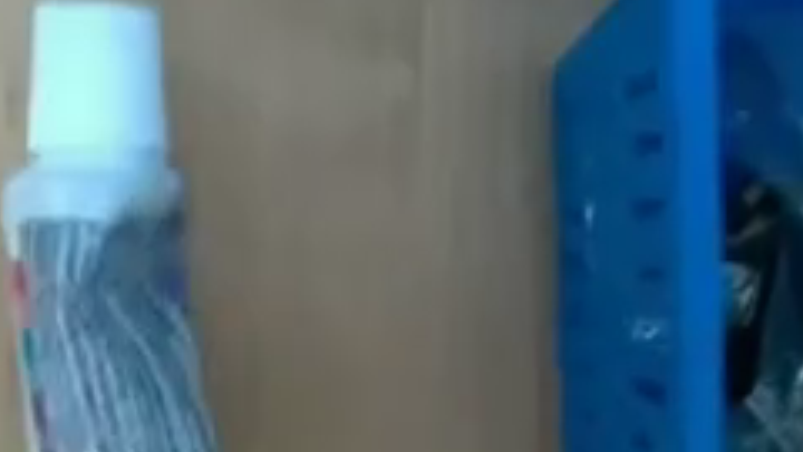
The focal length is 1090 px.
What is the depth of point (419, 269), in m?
0.157
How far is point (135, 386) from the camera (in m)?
0.130
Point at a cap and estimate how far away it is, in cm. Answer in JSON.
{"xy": [98, 105], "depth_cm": 12.9}
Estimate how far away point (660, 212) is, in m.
0.115
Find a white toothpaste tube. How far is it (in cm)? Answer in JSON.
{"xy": [118, 423], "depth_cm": 13.0}
